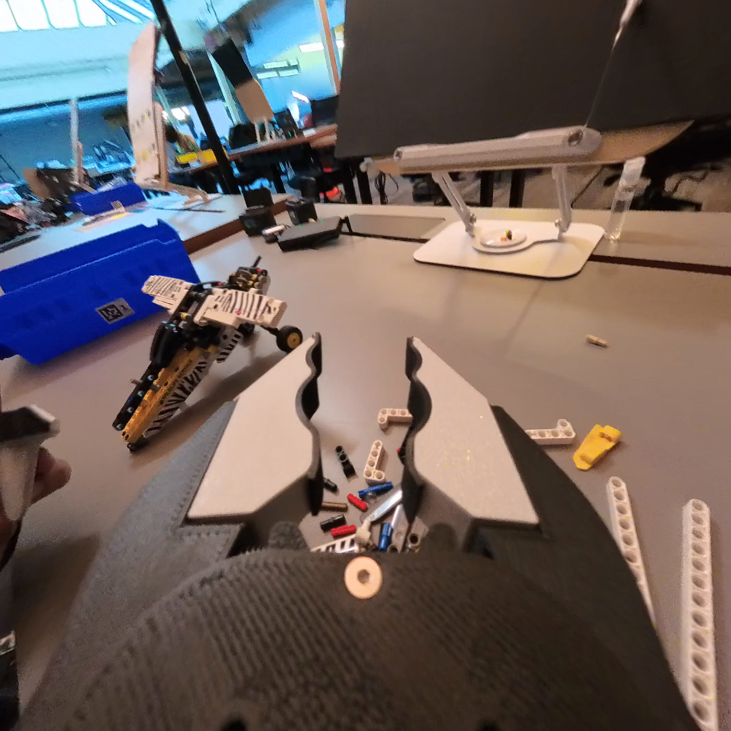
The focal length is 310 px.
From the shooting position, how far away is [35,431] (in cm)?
15.4

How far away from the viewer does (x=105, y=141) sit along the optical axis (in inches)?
190.25

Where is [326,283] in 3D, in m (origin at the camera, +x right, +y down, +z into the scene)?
(-0.062, -0.128, 0.479)

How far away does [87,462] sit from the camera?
0.287 meters

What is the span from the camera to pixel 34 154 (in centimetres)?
463.7

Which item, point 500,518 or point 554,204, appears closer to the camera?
point 500,518

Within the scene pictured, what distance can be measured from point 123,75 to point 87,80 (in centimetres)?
52.8

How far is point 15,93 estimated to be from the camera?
167.15 inches

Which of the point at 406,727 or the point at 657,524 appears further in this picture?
the point at 657,524

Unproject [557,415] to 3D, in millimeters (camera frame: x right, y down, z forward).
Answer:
(142, 37, 228)

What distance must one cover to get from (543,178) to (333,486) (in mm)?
3747

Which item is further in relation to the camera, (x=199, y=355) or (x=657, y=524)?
(x=199, y=355)

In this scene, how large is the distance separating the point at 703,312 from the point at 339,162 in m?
2.746

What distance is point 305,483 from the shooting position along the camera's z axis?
0.228 feet

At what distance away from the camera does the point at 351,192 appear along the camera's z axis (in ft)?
8.670

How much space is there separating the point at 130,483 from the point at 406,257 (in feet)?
1.465

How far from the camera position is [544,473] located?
72mm

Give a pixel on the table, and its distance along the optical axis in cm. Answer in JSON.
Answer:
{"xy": [455, 336], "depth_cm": 32.1}
